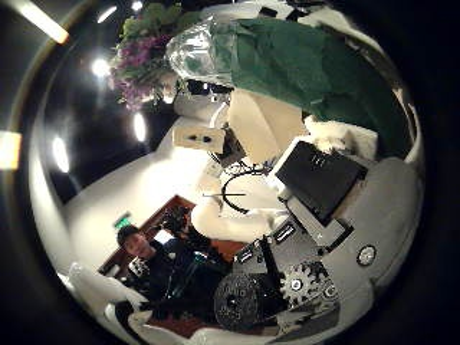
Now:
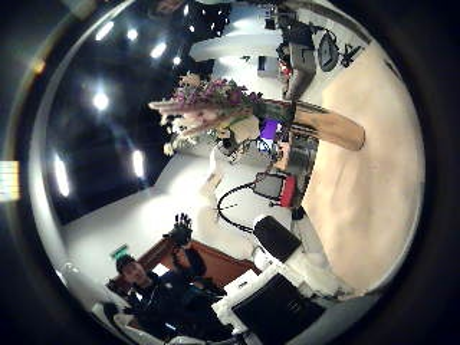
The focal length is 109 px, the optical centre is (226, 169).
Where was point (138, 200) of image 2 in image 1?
[139, 165]
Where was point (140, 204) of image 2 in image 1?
[141, 170]
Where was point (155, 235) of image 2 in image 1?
[158, 200]
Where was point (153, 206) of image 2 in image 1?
[154, 171]
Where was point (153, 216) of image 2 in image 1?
[154, 181]
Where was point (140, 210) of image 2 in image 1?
[141, 176]
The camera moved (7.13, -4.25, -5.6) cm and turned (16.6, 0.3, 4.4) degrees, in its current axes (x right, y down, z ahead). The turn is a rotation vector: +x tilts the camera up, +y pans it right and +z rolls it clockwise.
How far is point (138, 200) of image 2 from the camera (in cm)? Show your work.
In image 1: (139, 165)
Lens distortion: too large to triangulate
Depth by eye ≈ 209.4 cm
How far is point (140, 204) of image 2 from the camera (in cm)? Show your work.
In image 1: (141, 170)
Lens distortion: too large to triangulate
Depth by eye ≈ 198.8 cm
